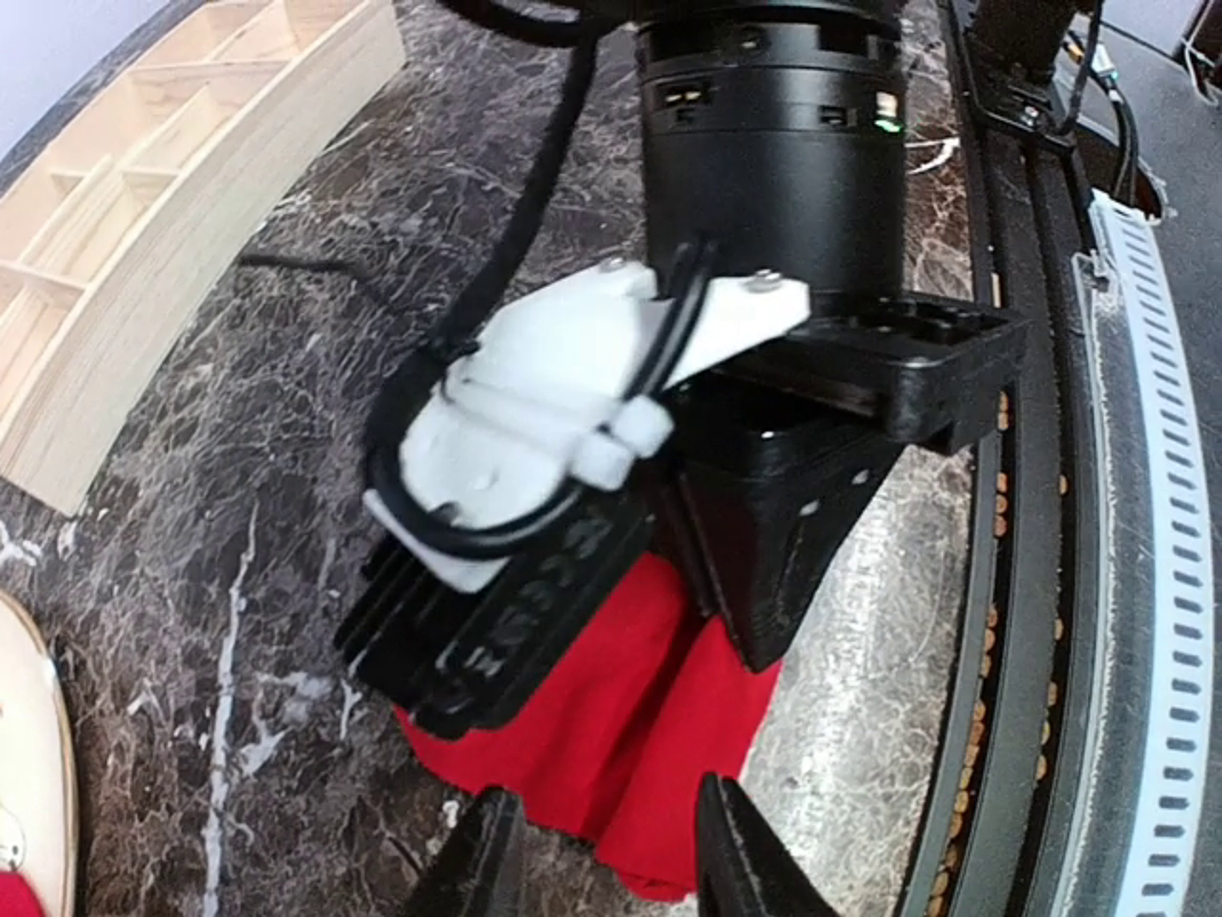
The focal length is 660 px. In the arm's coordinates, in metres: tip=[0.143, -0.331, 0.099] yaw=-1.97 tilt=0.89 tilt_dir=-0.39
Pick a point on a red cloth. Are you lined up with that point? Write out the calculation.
Red cloth: pixel (652, 705)
Where the gripper would land if lowered straight down: (610, 788)
Error right in the image ≈ 0.013 m
Error up in the image ≈ 0.024 m
Image right, in the arm's axes = (cos(yaw), sin(yaw)) = (cos(-1.97), sin(-1.97)) = (-0.389, -0.921)
Image up, in the arm's axes = (-sin(yaw), cos(yaw)) = (0.921, -0.389)
Move = error right * image right + error up * image up = 0.013 * (-0.389, -0.921) + 0.024 * (0.921, -0.389) = (0.017, -0.021) m
Goal = tip + move = (0.143, -0.331) + (0.017, -0.021) = (0.160, -0.352) m
Length of the move = sqrt(0.017^2 + (-0.021)^2) = 0.027 m
Lined up (within 0.02 m)? 0.027 >= 0.02, so no
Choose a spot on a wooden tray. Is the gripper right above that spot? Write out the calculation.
Wooden tray: pixel (142, 153)
Where the gripper would land if lowered straight down: (610, 788)
Error right in the image ≈ -0.235 m
Error up in the image ≈ 0.266 m
Image right, in the arm's axes = (cos(yaw), sin(yaw)) = (cos(-1.97), sin(-1.97)) = (-0.389, -0.921)
Image up, in the arm's axes = (-sin(yaw), cos(yaw)) = (0.921, -0.389)
Move = error right * image right + error up * image up = -0.235 * (-0.389, -0.921) + 0.266 * (0.921, -0.389) = (0.336, 0.113) m
Goal = tip + move = (0.143, -0.331) + (0.336, 0.113) = (0.479, -0.218) m
Length of the move = sqrt(0.336^2 + 0.113^2) = 0.354 m
Lined up (within 0.02 m)? 0.354 >= 0.02, so no
